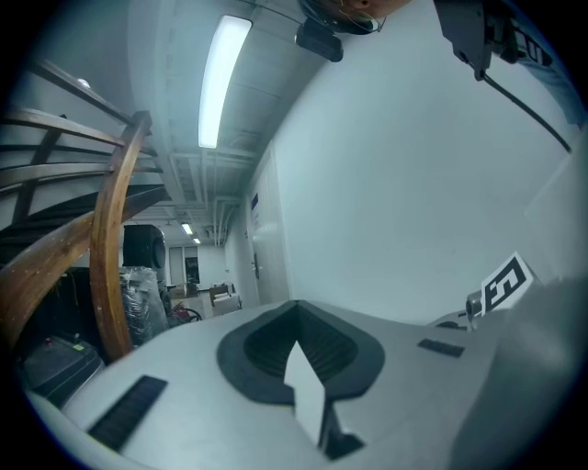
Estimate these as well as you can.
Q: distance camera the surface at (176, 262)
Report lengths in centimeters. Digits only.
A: 245.8
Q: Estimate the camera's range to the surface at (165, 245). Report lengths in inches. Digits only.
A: 89.5
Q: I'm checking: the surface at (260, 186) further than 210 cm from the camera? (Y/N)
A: N
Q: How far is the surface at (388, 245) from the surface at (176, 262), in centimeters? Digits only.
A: 358.6
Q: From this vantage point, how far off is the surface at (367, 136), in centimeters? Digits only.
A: 37.0
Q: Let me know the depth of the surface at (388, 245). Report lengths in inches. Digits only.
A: 15.7
